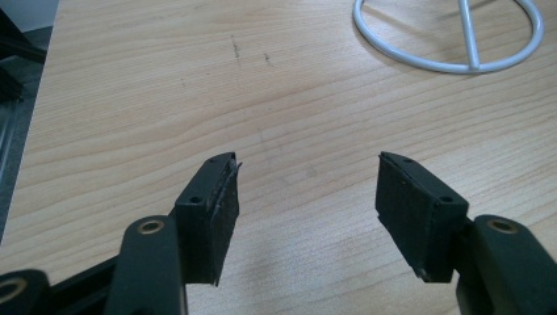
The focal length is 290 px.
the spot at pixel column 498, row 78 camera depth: 18.5 centimeters
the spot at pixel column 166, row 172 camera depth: 16.5 centimeters
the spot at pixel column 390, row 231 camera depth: 9.4 centimeters
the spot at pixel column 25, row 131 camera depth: 105.5 centimeters
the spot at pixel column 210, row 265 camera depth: 7.2 centimeters
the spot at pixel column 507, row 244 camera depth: 6.1 centimeters
